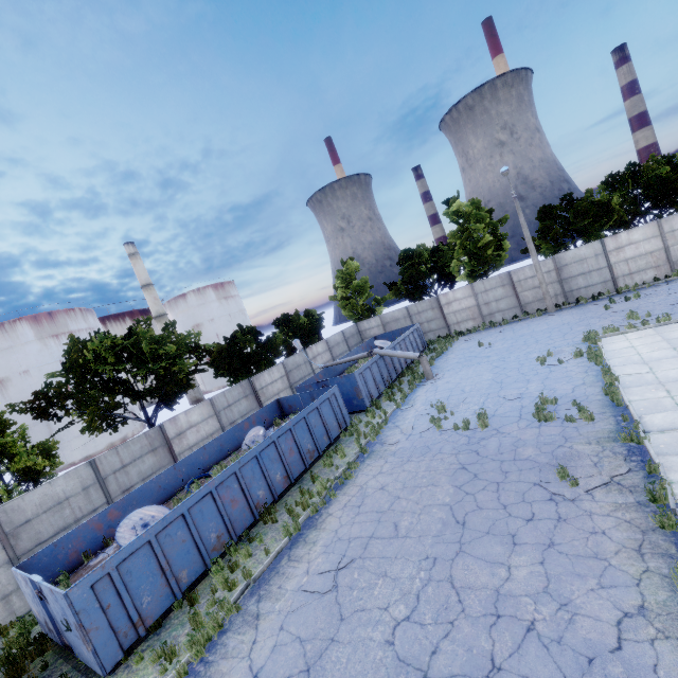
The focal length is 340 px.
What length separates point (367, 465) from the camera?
12.7 meters

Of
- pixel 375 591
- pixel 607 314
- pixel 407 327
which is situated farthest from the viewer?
pixel 407 327

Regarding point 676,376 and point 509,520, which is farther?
point 676,376

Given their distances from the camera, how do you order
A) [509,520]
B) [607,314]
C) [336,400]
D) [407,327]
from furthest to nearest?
[407,327] > [607,314] > [336,400] > [509,520]

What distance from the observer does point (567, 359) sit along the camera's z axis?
49.5ft

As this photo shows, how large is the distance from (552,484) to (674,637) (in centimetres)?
362

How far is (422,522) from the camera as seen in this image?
341 inches

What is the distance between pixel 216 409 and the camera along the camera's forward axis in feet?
62.6

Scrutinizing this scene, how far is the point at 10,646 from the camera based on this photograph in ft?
32.5

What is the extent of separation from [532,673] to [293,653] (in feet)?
13.8

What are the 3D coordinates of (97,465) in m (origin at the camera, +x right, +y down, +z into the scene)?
(-9.95, 5.23, 14.00)

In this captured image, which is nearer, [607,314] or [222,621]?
[222,621]

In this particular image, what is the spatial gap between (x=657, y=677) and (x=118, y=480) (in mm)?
16957

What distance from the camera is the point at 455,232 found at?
27.8 m

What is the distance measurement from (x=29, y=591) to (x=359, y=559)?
907 cm

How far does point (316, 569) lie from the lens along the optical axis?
334 inches

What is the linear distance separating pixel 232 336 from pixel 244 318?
127 feet

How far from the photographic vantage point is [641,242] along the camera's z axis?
21812 millimetres

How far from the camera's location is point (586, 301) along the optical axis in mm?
23172

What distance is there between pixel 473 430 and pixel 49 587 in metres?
12.5

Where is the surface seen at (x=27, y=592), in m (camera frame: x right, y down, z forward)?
(-8.66, 7.04, 9.41)

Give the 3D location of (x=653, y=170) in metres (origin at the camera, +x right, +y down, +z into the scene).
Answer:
(22.01, -11.84, 23.75)

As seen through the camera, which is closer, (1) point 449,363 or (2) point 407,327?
(1) point 449,363
